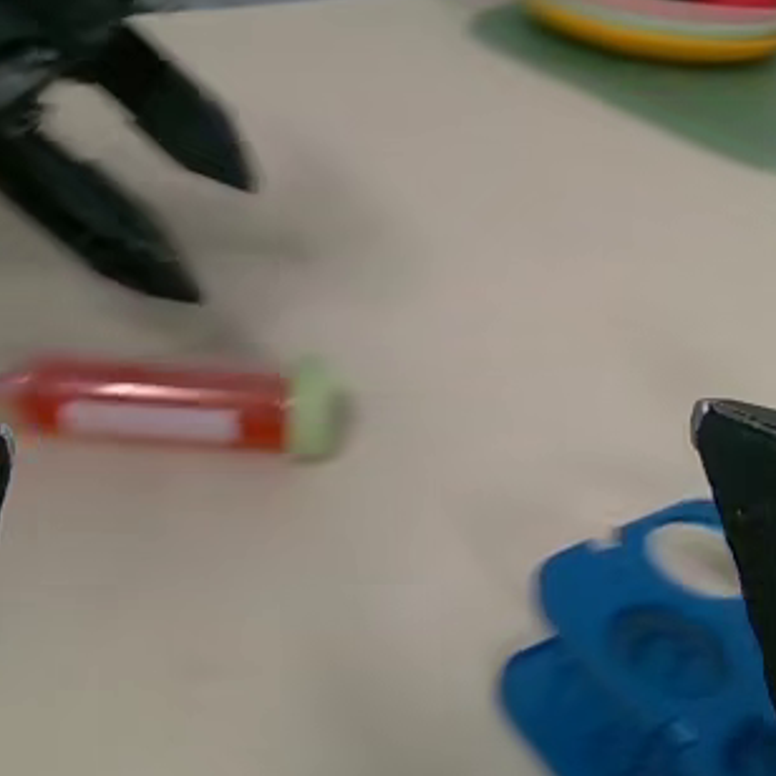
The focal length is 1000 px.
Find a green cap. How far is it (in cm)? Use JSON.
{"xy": [316, 427], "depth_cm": 32.0}
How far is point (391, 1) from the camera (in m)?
0.780
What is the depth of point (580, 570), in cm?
23.9
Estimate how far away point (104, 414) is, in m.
0.323
